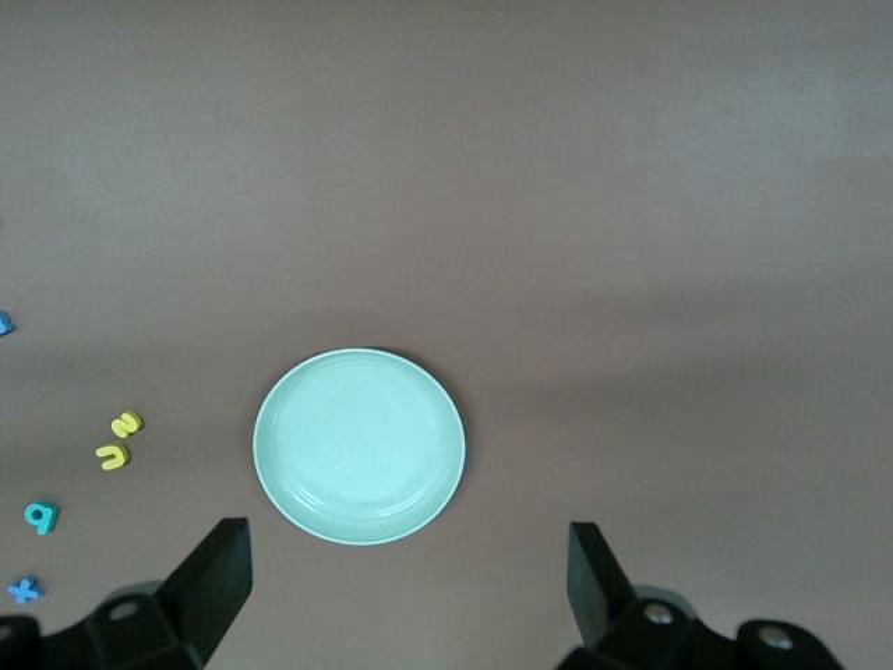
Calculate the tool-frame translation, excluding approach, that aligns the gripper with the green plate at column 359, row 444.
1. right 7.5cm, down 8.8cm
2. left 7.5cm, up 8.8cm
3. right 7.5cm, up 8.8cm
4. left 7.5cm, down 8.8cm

4

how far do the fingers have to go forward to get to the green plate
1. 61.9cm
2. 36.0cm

2

